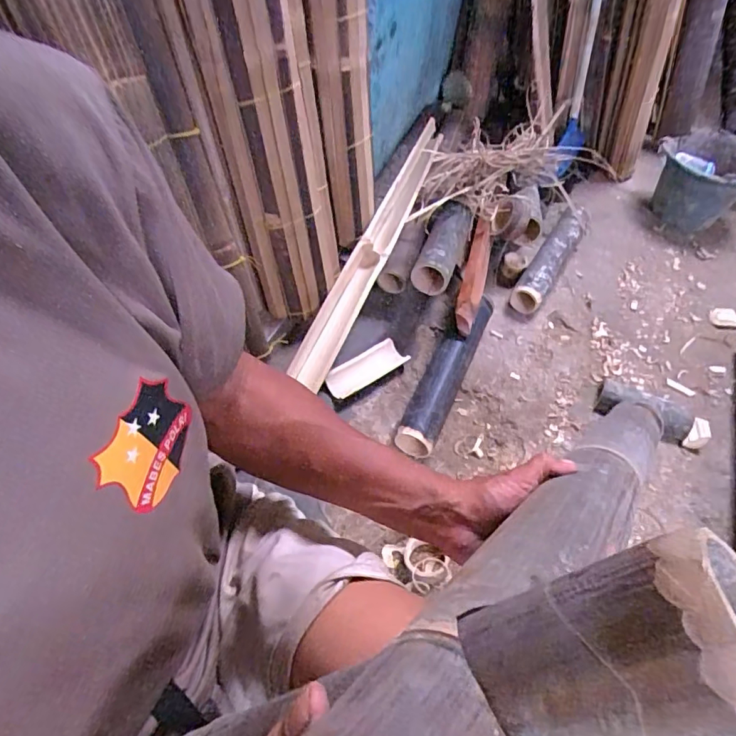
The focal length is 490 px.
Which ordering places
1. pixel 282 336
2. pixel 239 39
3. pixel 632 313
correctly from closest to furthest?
pixel 239 39, pixel 282 336, pixel 632 313

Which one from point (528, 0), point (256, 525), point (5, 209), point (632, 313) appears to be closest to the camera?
point (5, 209)

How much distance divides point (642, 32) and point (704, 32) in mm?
271

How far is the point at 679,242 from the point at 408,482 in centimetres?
126.6

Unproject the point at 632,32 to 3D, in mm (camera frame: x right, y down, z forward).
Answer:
(677, -860, 1251)

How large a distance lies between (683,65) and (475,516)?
163.1cm

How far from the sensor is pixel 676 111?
1588 millimetres

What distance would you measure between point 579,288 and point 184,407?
3.595 feet

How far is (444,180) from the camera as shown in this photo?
1044 millimetres

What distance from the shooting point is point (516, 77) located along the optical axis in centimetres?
156.1

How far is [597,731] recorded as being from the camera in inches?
6.17

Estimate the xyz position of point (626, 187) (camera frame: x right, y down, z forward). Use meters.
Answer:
(0.750, -0.523, 1.416)

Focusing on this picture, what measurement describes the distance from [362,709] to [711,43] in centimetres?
186.5

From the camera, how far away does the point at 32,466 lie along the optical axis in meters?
0.181

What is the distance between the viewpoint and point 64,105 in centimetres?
18.0

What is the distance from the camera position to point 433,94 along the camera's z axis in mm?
1509

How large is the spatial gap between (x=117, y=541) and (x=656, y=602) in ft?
0.708

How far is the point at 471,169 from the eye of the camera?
1.015 metres

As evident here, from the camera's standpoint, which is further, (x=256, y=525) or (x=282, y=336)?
(x=282, y=336)

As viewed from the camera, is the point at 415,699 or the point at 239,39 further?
the point at 239,39

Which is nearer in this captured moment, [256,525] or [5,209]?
[5,209]

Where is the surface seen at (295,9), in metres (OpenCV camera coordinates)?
(-0.101, -0.498, 0.678)

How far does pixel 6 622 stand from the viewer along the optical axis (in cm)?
18.7
